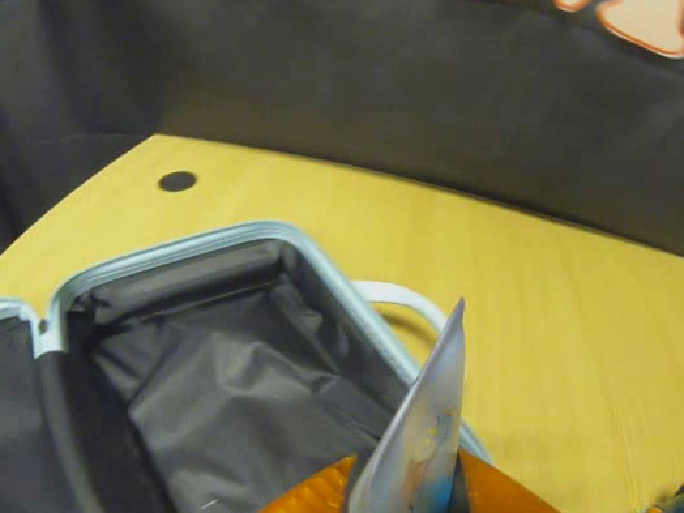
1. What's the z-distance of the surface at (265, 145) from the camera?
62.0 cm.
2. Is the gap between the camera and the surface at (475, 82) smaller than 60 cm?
Yes.
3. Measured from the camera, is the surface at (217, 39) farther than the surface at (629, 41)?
Yes.
